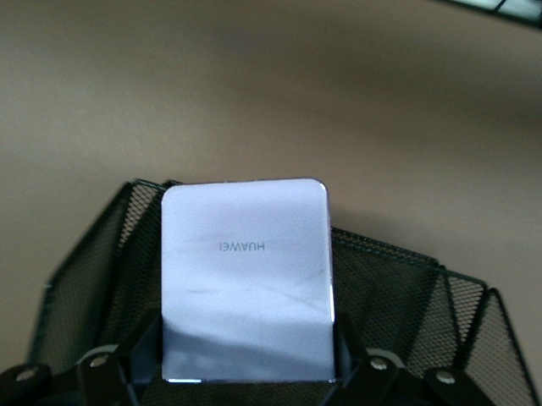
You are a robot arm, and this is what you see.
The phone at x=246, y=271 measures 7.4 cm across.
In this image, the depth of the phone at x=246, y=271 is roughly 13.8 cm.
